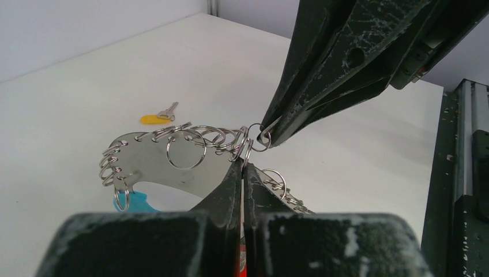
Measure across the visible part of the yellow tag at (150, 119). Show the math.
Actual size ≈ 4.7 cm
Edges: (140, 119), (169, 119)
Size in pixels = 169 - 140 = 29 px
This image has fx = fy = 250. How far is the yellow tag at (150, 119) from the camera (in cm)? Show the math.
Depth = focal length · actual size / size in pixels = 250 · 4.7 / 29 = 40.5 cm
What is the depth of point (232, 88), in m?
0.483
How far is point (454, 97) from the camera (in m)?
0.525
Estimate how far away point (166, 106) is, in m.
0.428
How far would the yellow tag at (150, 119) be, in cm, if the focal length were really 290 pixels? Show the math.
Depth = focal length · actual size / size in pixels = 290 · 4.7 / 29 = 47.0 cm
